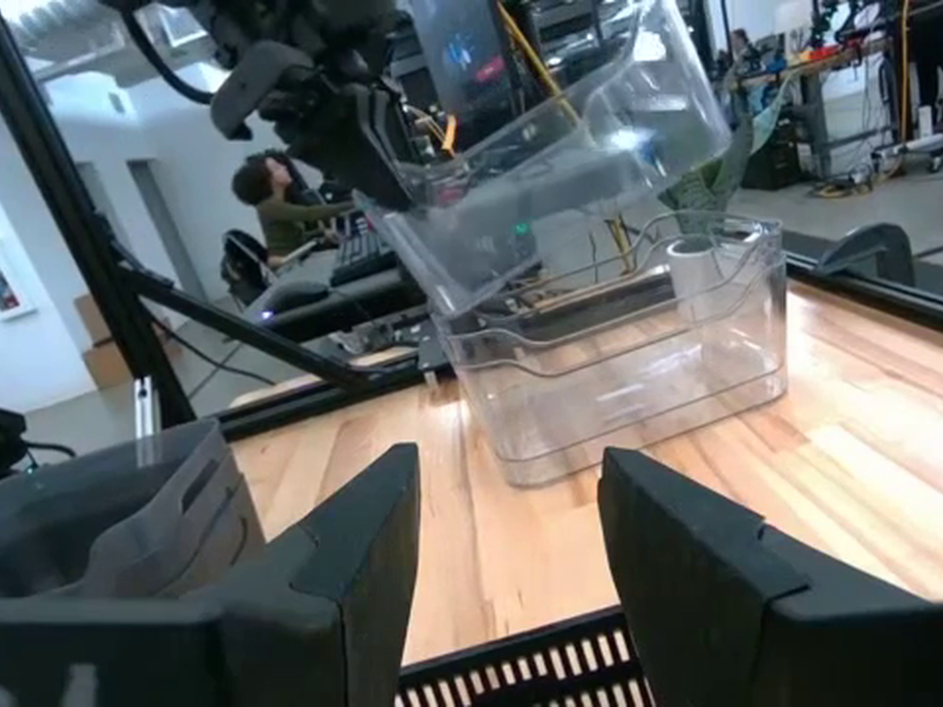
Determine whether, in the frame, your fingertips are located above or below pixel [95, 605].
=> In the frame, the fingertips are above pixel [95, 605].
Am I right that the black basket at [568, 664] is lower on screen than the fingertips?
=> Yes.
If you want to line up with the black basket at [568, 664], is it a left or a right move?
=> Right, that's it.
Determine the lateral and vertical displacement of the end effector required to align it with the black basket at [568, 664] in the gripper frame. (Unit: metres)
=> You'd move 0.035m to the right and 0.155m down.
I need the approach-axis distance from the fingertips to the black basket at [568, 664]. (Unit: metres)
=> 0.104m from the fingertips.
